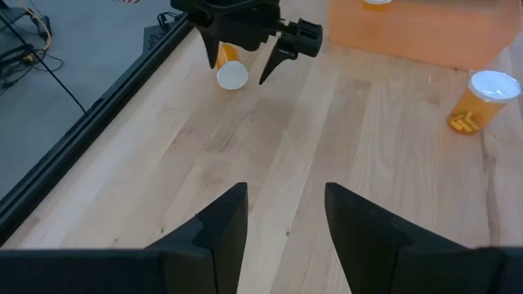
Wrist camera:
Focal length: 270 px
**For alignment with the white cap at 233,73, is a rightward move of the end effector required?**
no

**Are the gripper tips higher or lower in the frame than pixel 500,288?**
higher

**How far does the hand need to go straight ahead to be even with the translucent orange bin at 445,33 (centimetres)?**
about 29.4 cm

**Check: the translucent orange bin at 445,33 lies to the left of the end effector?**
no

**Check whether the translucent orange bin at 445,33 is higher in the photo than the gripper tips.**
yes

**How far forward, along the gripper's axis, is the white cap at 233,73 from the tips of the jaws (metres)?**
about 0.315 m

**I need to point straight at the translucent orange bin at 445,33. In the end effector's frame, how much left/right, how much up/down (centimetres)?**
right by 23.7 cm; up by 8.3 cm

